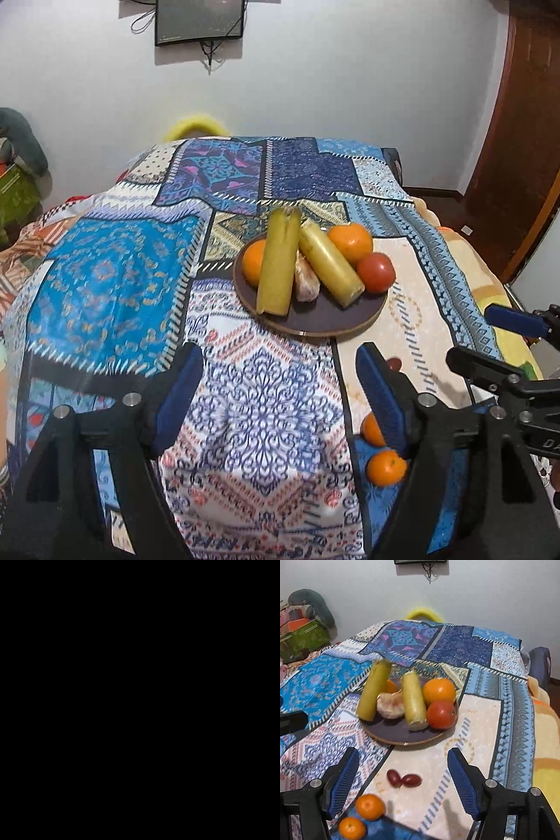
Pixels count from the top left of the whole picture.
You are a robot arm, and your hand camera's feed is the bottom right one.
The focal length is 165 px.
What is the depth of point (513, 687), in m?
0.357
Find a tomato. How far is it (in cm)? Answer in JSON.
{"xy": [440, 715], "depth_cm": 24.8}
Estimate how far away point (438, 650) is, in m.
0.501
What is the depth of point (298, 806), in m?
0.059
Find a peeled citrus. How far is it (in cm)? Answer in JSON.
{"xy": [389, 705], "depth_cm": 28.2}
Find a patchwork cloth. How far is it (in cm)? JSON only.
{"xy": [327, 677], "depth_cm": 39.7}
